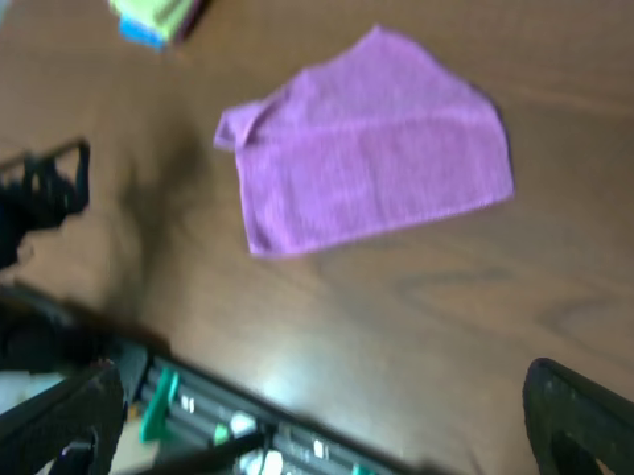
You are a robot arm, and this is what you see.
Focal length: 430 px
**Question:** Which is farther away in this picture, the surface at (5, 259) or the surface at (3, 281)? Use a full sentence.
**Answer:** Depth comparison of the surface at (5, 259) and the surface at (3, 281): the farther is the surface at (3, 281).

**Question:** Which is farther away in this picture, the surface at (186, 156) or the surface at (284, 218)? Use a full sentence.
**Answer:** Depth comparison of the surface at (186, 156) and the surface at (284, 218): the farther is the surface at (186, 156).

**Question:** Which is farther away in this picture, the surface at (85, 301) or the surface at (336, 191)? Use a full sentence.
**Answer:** Depth comparison of the surface at (85, 301) and the surface at (336, 191): the farther is the surface at (85, 301).

